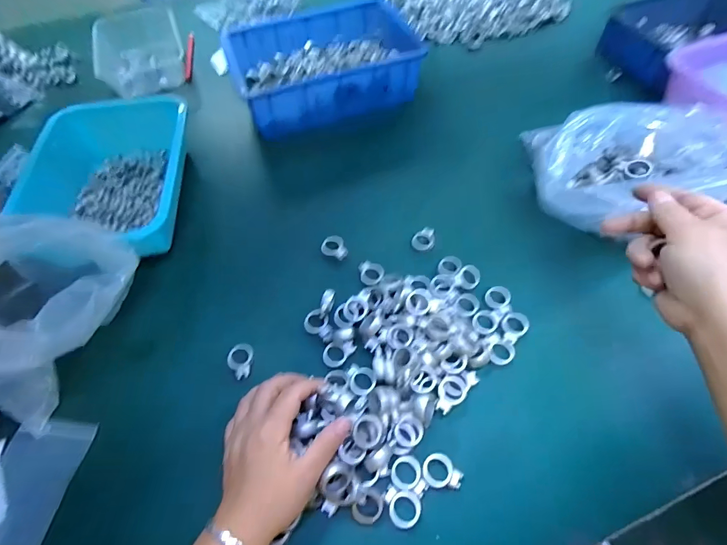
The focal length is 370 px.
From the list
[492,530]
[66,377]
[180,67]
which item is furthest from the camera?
[180,67]

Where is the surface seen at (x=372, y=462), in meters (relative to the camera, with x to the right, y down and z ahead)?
(0.008, 0.163, 0.318)

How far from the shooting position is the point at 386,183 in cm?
59.0

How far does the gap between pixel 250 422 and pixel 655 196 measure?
0.38 metres

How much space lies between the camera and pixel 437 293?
16.51 inches

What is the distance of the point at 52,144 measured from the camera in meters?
0.49

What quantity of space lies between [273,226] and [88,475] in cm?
33.8

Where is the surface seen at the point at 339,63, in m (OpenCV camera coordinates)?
(-0.040, -0.340, 0.605)

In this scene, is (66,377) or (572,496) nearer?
(572,496)

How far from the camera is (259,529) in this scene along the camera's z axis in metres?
0.27

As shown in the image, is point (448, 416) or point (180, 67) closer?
point (448, 416)

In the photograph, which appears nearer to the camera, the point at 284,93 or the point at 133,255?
the point at 133,255

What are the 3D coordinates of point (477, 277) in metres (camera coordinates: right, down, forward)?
(0.133, 0.006, 0.434)

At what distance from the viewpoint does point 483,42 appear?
712 millimetres

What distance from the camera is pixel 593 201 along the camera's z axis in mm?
371

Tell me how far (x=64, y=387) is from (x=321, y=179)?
1.350 ft

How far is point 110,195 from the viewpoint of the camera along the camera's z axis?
1.711 feet

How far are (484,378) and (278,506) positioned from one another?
224 mm

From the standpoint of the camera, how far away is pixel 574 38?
70.6 cm

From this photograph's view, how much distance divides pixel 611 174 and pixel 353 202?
13.25 inches

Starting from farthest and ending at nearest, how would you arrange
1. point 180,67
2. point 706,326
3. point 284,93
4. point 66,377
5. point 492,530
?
1. point 180,67
2. point 284,93
3. point 66,377
4. point 492,530
5. point 706,326

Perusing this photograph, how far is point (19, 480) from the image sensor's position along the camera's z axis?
0.36 metres

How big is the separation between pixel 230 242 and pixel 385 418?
0.30 m
